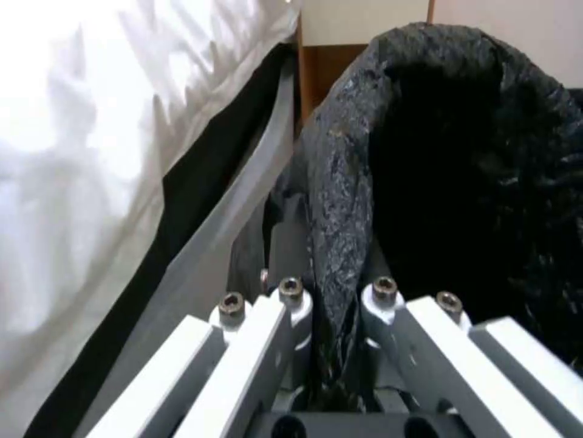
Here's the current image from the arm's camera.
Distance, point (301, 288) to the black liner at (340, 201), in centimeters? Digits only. 2.8
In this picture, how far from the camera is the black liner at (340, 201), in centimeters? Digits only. 10.6
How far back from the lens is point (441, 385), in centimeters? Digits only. 7.0
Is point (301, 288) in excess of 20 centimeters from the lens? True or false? false
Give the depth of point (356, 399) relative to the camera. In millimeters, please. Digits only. 91
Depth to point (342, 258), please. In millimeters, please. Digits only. 98
